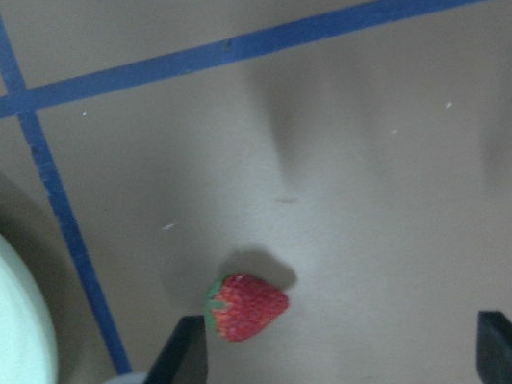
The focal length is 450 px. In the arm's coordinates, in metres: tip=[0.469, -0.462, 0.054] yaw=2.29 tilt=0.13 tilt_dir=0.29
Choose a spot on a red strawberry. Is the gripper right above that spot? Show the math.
Red strawberry: pixel (243, 302)
Where the gripper would land: (337, 262)
Offset right in the image: about -0.042 m
Offset up in the image: about -0.011 m
Image right, in the arm's axes = (cos(yaw), sin(yaw)) = (cos(2.29), sin(2.29)) = (-0.659, 0.752)
Image up, in the arm's axes = (-sin(yaw), cos(yaw)) = (-0.752, -0.659)
Move = offset right * image right + offset up * image up = -0.042 * (-0.659, 0.752) + (-0.011) * (-0.752, -0.659) = (0.036, -0.024) m
Target = tip + move = (0.469, -0.462) + (0.036, -0.024) = (0.505, -0.486) m
Length of the move = sqrt(0.036^2 + (-0.024)^2) = 0.043 m
Lined up (within 0.02 m)? 0.043 >= 0.02, so no
